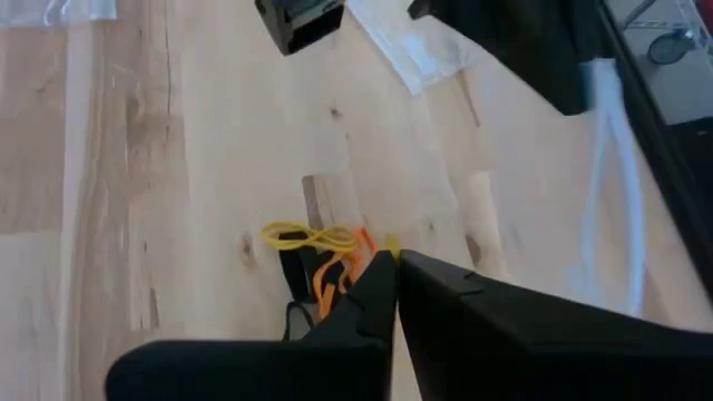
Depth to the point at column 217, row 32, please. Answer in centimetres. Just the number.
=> 33.2
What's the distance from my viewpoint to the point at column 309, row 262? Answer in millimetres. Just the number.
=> 264
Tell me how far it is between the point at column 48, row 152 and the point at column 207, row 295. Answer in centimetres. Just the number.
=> 16.6
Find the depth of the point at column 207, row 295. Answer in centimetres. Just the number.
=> 26.3
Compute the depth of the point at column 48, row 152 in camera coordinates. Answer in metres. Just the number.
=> 0.273
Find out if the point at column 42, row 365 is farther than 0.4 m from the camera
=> no
